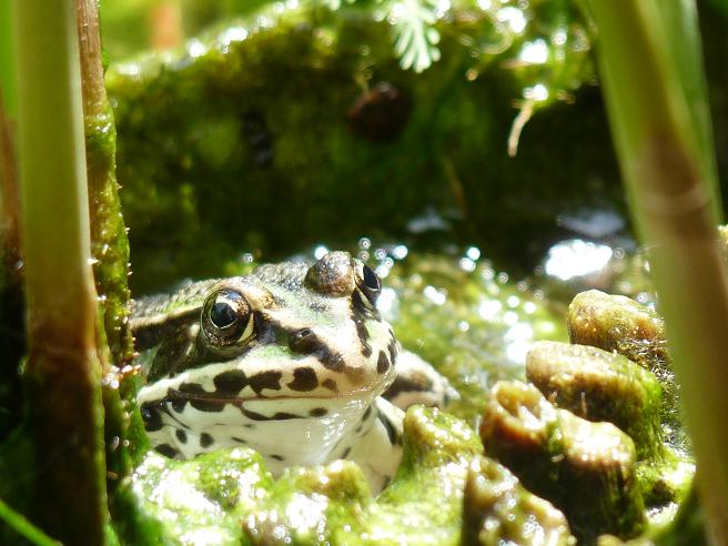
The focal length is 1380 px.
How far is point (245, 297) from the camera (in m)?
0.236
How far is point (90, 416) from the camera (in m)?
0.159
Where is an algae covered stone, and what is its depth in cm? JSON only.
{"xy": [600, 390], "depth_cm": 17.7}
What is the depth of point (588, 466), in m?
0.168
